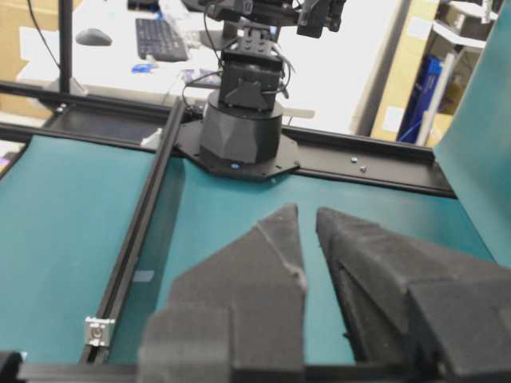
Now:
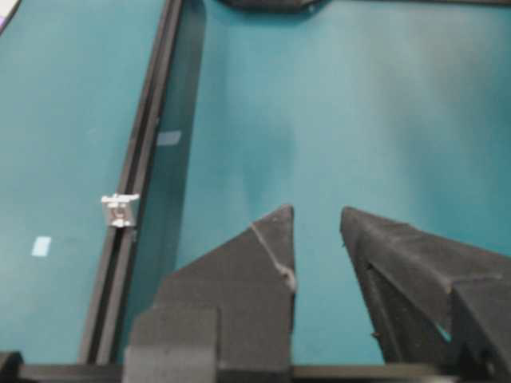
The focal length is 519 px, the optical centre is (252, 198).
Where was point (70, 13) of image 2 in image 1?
[69, 163]
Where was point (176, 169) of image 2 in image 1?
[146, 303]
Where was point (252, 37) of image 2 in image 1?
[222, 199]
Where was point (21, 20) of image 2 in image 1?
[26, 164]
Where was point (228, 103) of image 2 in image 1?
[197, 251]
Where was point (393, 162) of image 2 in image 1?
[333, 314]
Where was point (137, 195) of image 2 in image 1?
[113, 320]
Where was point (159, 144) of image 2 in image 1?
[135, 280]
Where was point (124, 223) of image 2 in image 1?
[99, 342]
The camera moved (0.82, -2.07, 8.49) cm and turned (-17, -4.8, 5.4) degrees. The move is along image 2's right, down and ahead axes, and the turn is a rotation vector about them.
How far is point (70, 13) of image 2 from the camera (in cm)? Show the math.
Same point in image 1: (69, 163)
Lens distortion: small
Without the rotation = (69, 163) rotated by (17, 4.8, -5.4) degrees = (97, 20)
Disparity in x = 97 − 70 = 27 px
Pixels from centre = 97 − 252 = -155 px
Depth = (focal length × move right − pixels from centre × move ahead) ÷ disparity = (519 × 0.82 − (-155) × 8.49) ÷ 27 = (425.58 − (-1315.95)) ÷ 27 = 1741.53 ÷ 27 = 64.5 cm
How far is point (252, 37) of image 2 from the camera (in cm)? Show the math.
Same point in image 1: (222, 199)
Lens distortion: small
Without the rotation = (222, 199) rotated by (17, 4.8, -5.4) degrees = (258, 42)
Disparity in x = 258 − 252 = 6 px, too small to triangulate
Depth by eye ≈ 62.2 cm
